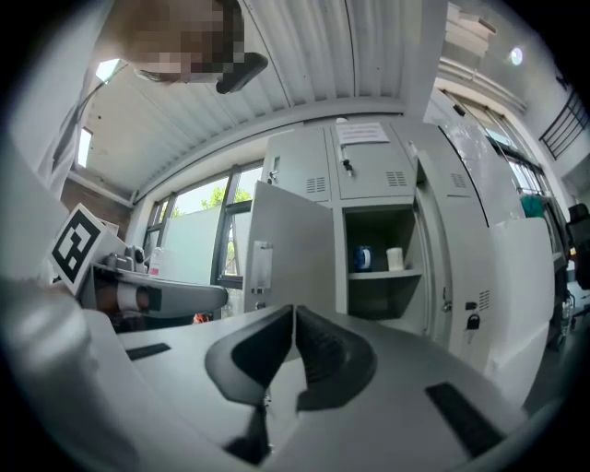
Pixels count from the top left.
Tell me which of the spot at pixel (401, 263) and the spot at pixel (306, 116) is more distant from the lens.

The spot at pixel (306, 116) lies farther out.

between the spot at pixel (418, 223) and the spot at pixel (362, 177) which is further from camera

The spot at pixel (362, 177) is the farther one.

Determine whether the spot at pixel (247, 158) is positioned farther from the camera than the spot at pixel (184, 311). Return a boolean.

true

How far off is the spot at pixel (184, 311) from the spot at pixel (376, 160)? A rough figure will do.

Best guess: 63 centimeters.

